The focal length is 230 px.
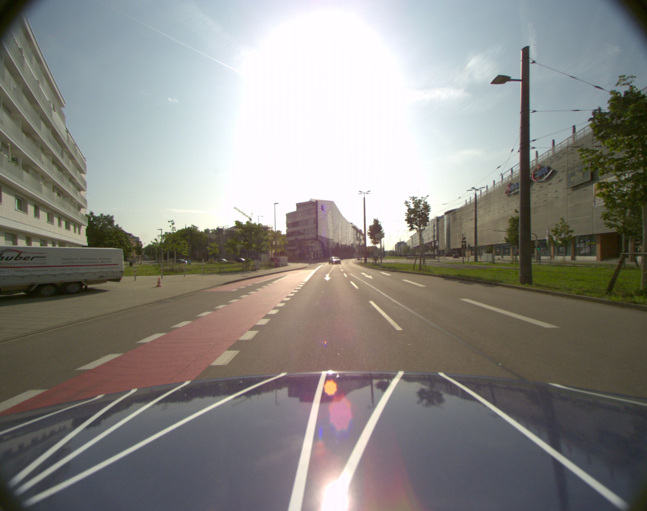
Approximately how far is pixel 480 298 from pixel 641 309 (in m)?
3.31

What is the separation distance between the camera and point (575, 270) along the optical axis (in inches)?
724

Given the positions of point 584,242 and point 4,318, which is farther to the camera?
point 584,242

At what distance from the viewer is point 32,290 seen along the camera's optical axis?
9.00 metres

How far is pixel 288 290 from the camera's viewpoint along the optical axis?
38.4ft

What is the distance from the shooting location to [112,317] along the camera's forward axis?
7176 millimetres

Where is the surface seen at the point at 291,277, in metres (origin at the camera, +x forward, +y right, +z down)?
(18.41, -2.67, 1.60)

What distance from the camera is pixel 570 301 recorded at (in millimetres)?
6764

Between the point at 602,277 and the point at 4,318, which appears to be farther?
the point at 602,277

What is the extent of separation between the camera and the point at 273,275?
21.3 meters

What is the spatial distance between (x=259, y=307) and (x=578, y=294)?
33.3ft

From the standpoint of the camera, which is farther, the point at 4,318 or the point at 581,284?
the point at 581,284

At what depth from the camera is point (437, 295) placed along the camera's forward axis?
8.79 metres

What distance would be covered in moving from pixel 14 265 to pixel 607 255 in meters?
65.3

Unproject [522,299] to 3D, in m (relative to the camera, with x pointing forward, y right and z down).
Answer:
(7.50, 6.52, 1.37)

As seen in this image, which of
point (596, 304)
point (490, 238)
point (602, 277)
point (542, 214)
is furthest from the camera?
point (490, 238)

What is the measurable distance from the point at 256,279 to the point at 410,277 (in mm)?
11564

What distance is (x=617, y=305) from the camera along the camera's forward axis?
5.81 meters

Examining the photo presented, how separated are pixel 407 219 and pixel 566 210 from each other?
49.1 metres

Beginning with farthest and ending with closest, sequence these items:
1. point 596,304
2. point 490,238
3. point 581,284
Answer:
1. point 490,238
2. point 581,284
3. point 596,304

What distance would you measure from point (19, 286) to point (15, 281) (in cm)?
23

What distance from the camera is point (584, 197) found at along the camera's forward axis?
40.4 m

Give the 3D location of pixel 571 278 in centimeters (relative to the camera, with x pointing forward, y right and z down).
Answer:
(1339, 1456, 123)
